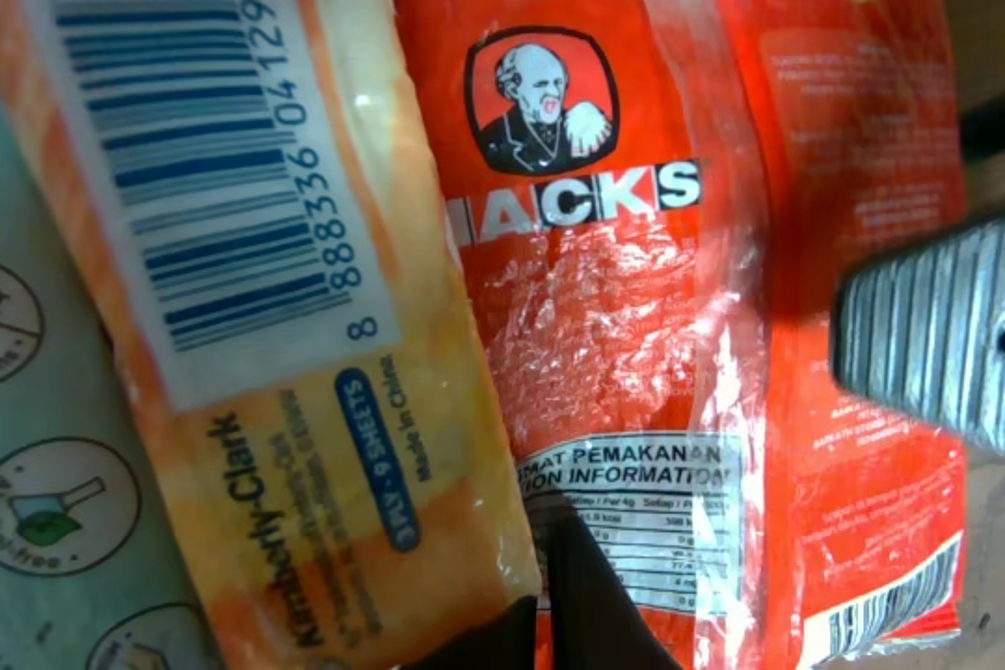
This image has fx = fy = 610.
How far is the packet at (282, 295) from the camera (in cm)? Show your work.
Actual size: about 2.5 cm
Edges: (121, 360), (442, 231)
Size in pixels = sqrt((442 - 121)^2 + (360 - 231)^2) = 346 px
Distance from the camera = focal length * actual size / size in pixels = 610 * 2.5 / 346 = 4.4 cm
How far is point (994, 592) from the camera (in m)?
0.176
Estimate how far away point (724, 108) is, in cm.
7.9
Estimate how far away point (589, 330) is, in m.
0.077
